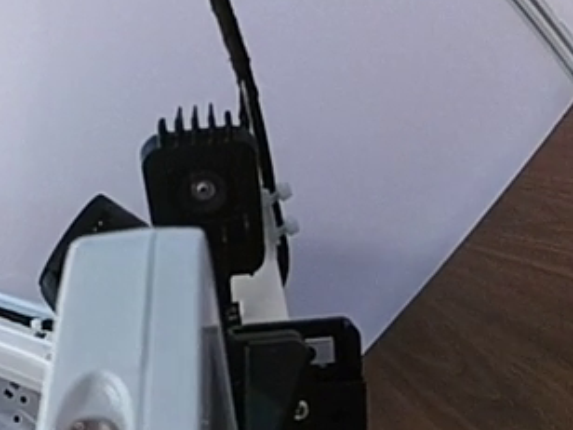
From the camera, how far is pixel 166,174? 18.9 centimetres.
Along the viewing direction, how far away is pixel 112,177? 72.8 centimetres.
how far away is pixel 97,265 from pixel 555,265 59.0 centimetres.
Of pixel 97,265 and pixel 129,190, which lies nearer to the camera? Pixel 97,265.
